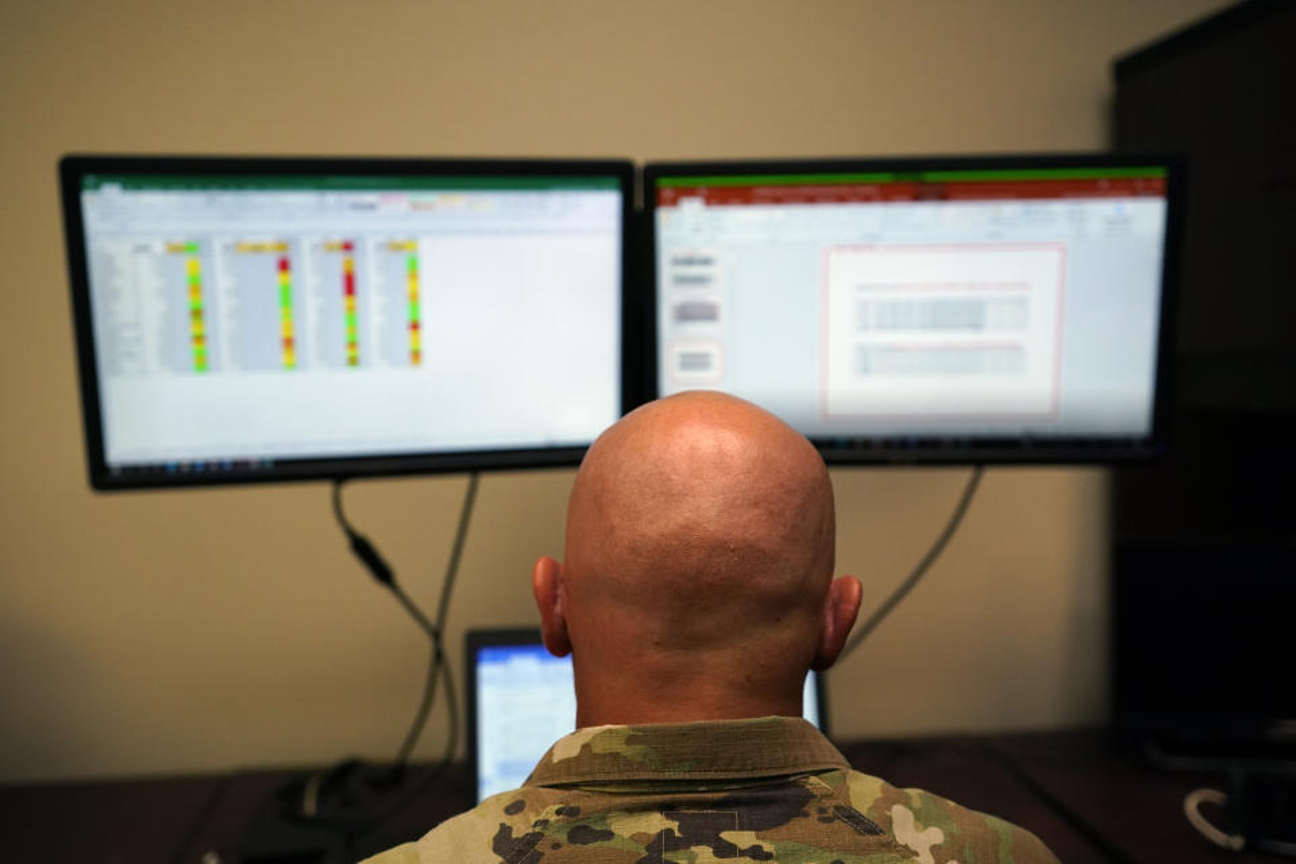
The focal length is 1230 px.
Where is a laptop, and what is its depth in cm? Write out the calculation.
Position in the image: (535, 706)
Edges: (467, 706), (824, 695)
Span in pixels = sqrt((824 - 467)**2 + (706 - 695)**2) = 357 px
Real span ~ 34.5 cm
Depth = focal length * real span / span in pixels = 1230 * 34.5 / 357 = 118.9 cm
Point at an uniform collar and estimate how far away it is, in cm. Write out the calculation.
Position in the image: (689, 752)
Edges: (540, 760), (832, 747)
Span in pixels = sqrt((832 - 540)**2 + (760 - 747)**2) = 292 px
Real span ~ 18.0 cm
Depth = focal length * real span / span in pixels = 1230 * 18.0 / 292 = 75.8 cm
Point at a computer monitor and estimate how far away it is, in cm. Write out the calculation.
Position in the image: (343, 313)
Edges: (76, 321), (623, 305)
Span in pixels = sqrt((623 - 76)**2 + (321 - 305)**2) = 547 px
Real span ~ 48.3 cm
Depth = focal length * real span / span in pixels = 1230 * 48.3 / 547 = 108.6 cm
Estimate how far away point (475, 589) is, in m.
1.363
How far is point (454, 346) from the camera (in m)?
1.113
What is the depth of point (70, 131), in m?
1.266
